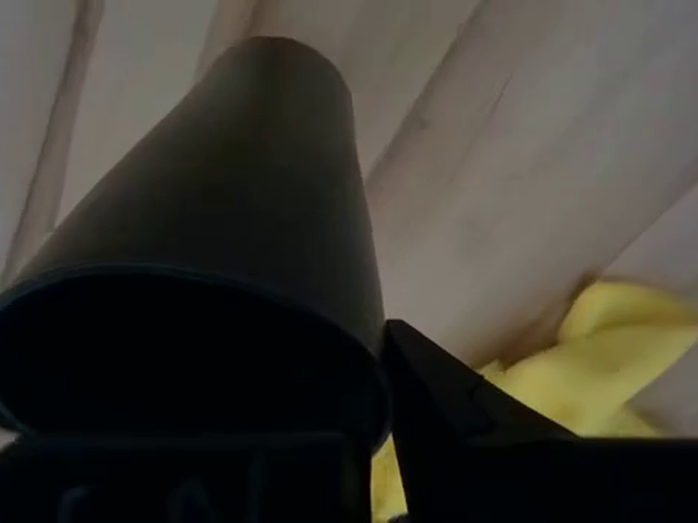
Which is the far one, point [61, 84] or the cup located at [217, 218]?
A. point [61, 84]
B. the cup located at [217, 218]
A. point [61, 84]
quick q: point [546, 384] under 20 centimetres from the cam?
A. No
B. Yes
A. No
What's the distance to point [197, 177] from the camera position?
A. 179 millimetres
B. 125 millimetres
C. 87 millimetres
C. 87 millimetres
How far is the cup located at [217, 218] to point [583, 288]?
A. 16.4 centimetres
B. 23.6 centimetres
B. 23.6 centimetres
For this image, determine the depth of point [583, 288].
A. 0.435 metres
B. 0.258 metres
B. 0.258 metres
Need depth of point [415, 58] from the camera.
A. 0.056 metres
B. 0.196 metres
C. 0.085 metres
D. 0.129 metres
B. 0.196 metres
